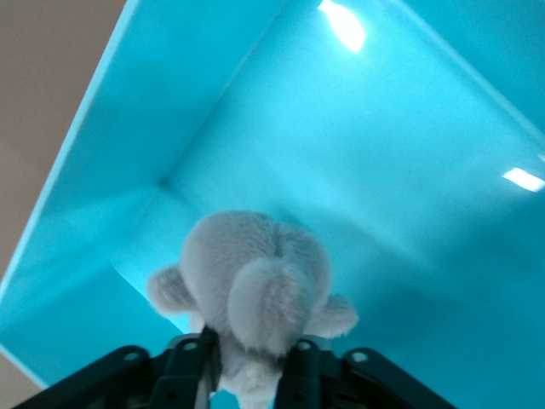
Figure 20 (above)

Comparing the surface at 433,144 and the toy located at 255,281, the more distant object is the surface at 433,144.
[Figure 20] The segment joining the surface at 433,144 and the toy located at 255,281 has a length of 5.3 in.
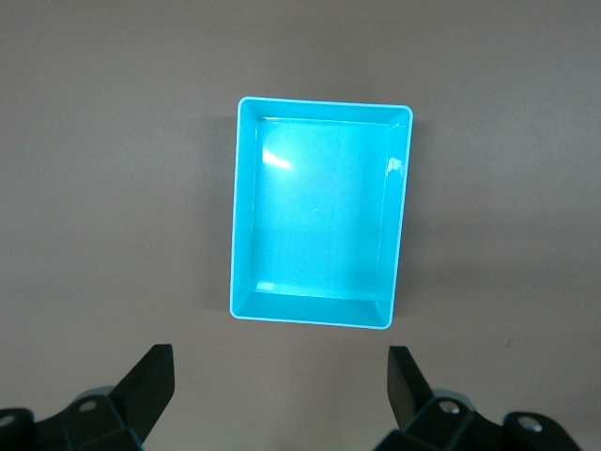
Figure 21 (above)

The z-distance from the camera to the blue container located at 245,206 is 22.7 in.
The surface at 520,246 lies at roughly 24.2 in from the camera.
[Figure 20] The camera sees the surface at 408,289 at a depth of 8.9 in.
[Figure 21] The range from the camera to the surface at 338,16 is 22.7 in.
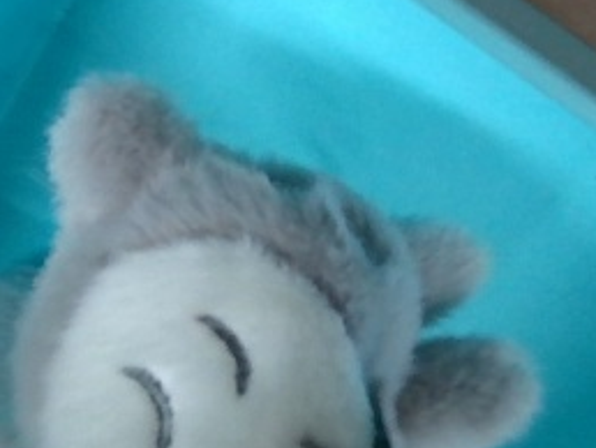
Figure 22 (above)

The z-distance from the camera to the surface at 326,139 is 9.6 in.
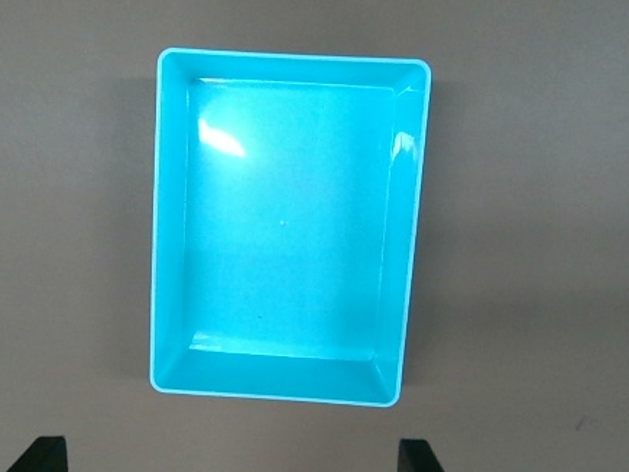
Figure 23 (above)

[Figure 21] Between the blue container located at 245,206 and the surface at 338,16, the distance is 13.3 in.
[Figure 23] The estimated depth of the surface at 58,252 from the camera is 23.7 in.
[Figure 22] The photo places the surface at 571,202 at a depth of 9.5 in.
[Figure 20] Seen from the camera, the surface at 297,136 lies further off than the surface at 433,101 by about 1.1 in.
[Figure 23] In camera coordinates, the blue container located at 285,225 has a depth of 24.1 in.
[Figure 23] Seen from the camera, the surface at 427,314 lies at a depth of 24.9 in.
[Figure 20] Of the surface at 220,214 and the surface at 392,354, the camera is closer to the surface at 220,214.
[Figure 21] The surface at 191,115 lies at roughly 23.7 in from the camera.
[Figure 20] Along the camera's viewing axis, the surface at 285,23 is 7.5 in out.
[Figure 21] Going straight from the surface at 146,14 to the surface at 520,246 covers 28.7 in.
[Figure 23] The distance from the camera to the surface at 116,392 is 24.5 in.
